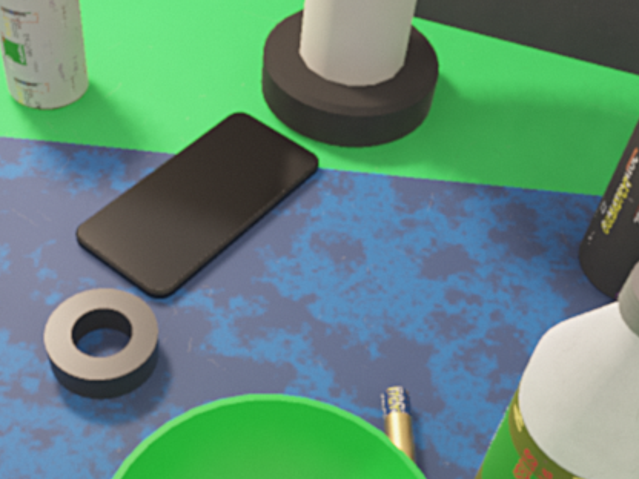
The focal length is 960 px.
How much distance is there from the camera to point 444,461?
48.1cm

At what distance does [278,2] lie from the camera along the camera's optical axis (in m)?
0.726

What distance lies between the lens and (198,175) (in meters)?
0.586

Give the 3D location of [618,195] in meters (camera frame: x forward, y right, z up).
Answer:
(0.523, 0.160, 0.023)

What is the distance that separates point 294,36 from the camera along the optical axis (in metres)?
0.643

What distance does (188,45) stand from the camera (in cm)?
68.2

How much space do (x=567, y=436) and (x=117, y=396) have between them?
0.239m

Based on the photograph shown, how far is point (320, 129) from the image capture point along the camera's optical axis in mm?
615

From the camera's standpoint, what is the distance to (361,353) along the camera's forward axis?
520 millimetres

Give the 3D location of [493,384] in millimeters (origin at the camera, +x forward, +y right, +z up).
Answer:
(515, 93, -78)

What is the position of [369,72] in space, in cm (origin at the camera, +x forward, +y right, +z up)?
(61.0, 3.1, 10.5)

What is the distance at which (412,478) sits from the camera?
0.423 meters

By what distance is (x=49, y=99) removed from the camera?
2.011ft

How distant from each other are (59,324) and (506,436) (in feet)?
0.774
